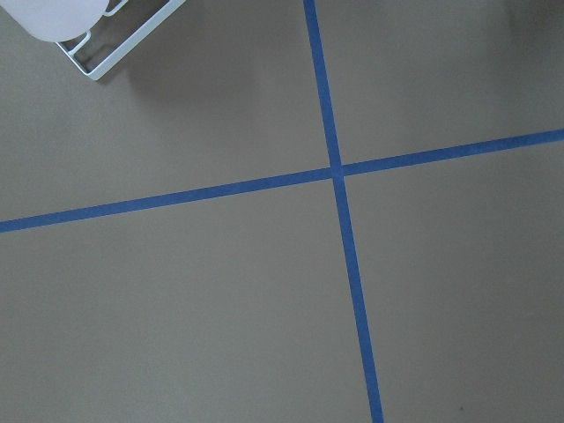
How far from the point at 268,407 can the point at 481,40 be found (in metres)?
0.373

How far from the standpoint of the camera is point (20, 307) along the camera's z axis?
0.377m

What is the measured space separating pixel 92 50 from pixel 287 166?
8.27 inches

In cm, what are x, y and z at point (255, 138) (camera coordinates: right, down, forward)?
(-2.4, -6.7, 36.7)

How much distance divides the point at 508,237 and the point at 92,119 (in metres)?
0.384

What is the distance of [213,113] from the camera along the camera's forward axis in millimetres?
370

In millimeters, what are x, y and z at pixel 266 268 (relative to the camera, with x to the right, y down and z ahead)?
(-14, 48, 364)

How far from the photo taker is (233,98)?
1.211 ft

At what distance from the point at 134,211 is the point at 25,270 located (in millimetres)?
116

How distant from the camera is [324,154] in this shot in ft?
1.190

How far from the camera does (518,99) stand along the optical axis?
354 mm

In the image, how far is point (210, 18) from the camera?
0.372 metres

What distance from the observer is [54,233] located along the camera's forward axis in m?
0.376

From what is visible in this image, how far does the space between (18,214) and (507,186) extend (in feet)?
1.440

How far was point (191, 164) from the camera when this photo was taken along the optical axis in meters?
0.370

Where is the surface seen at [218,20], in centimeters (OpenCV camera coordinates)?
(-5.8, -17.5, 37.2)

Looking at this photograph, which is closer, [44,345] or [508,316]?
[508,316]

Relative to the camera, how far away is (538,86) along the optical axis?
353 millimetres

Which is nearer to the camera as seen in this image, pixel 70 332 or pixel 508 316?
pixel 508 316

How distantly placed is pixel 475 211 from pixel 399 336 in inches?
4.98
